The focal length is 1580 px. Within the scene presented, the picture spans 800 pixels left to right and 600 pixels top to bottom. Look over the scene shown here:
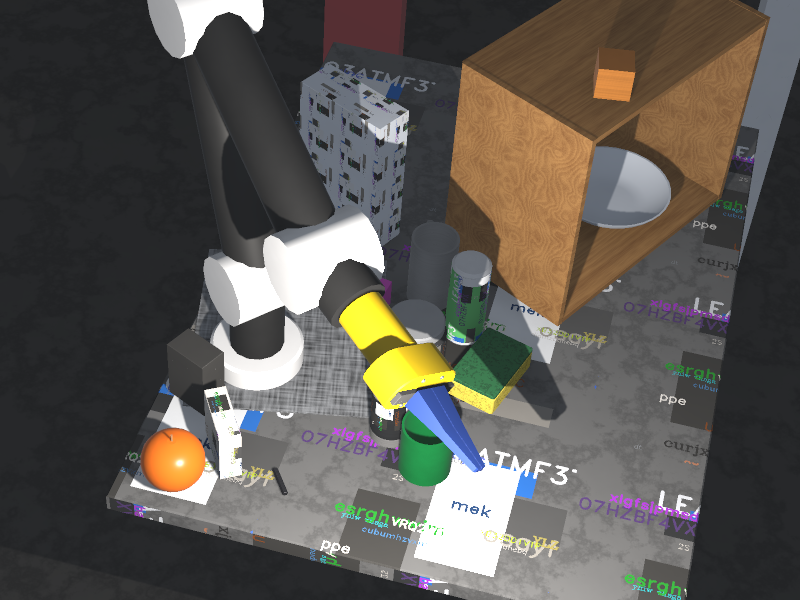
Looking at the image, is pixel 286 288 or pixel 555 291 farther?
pixel 555 291

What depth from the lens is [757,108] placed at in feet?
10.05

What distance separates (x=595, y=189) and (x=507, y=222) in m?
0.28

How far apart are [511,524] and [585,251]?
500 mm

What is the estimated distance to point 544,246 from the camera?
2.10m

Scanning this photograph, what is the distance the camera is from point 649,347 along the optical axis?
2.15 m

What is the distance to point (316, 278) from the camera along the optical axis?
1695 mm

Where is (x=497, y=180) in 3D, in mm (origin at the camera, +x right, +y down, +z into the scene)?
(130, -159, 2096)

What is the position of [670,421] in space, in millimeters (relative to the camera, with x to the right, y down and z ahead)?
(352, 158, 2053)

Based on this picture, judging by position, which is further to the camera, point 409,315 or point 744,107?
point 744,107

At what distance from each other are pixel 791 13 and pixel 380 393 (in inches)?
62.40

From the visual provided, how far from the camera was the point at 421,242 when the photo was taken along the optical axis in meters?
2.15

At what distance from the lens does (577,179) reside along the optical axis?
1.99 meters

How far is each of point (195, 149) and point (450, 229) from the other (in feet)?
5.38

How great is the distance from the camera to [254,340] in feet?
6.59

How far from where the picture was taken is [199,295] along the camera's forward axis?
3.32 m

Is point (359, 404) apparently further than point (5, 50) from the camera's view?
No
